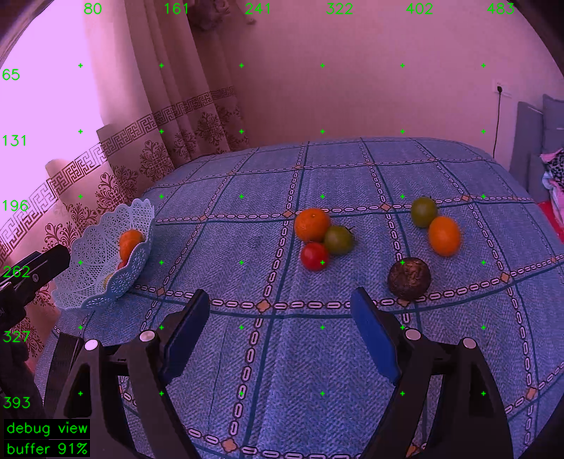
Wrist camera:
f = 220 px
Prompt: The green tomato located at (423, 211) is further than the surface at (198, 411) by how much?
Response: Looks like 0.076 m.

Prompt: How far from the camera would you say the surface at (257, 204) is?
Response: I'd estimate 0.307 m.

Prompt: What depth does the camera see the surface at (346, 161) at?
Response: 0.364 m, roughly.

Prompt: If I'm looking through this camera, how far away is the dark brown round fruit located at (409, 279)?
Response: Somewhere near 0.152 m.

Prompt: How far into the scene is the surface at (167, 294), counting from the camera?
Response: 0.213 m, roughly.

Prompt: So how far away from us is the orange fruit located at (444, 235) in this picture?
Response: Looks like 0.166 m.

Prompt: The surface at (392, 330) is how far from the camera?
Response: Roughly 0.072 m.

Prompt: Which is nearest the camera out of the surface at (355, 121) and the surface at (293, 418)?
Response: the surface at (293, 418)

